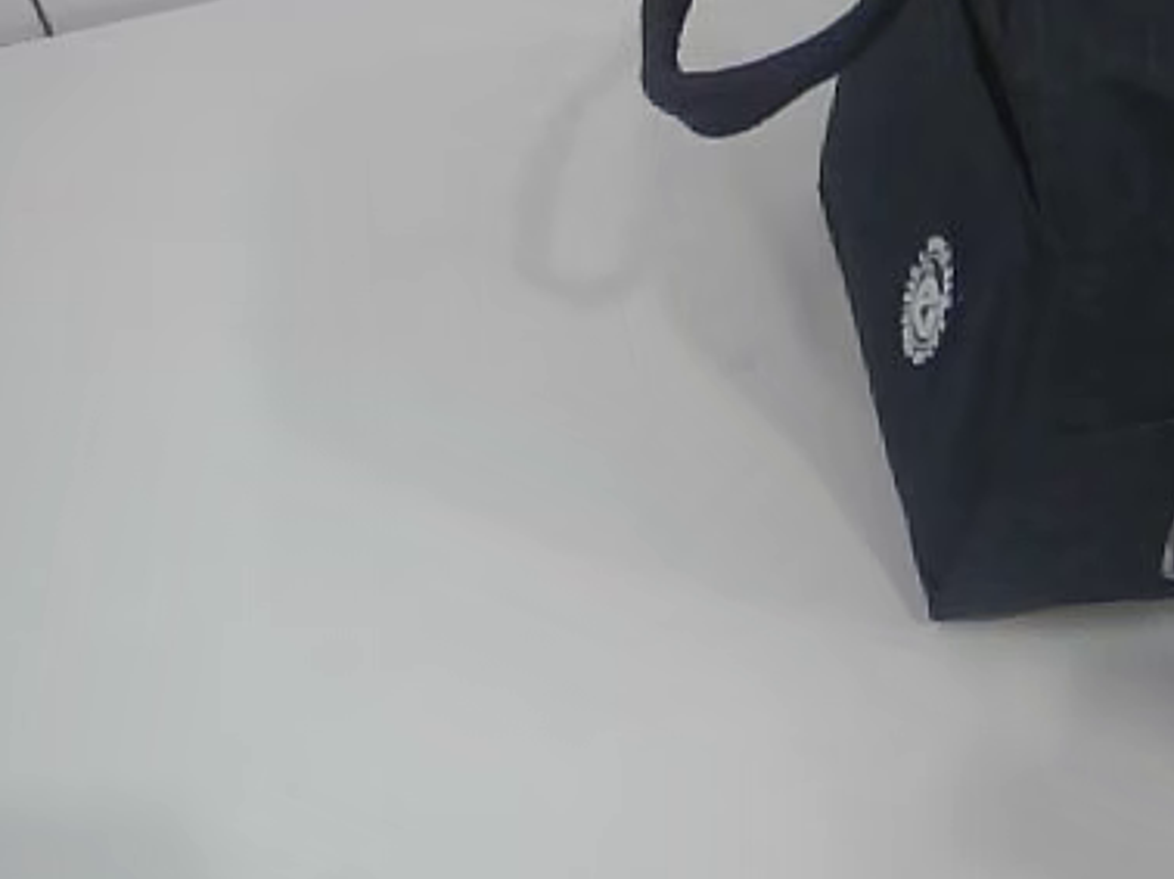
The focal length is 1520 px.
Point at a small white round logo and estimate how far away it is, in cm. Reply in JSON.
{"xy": [933, 281], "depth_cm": 42.2}
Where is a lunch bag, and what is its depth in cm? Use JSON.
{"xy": [1138, 206], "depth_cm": 34.6}
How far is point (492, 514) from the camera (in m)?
0.486
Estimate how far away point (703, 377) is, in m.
0.511
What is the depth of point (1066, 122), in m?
0.340
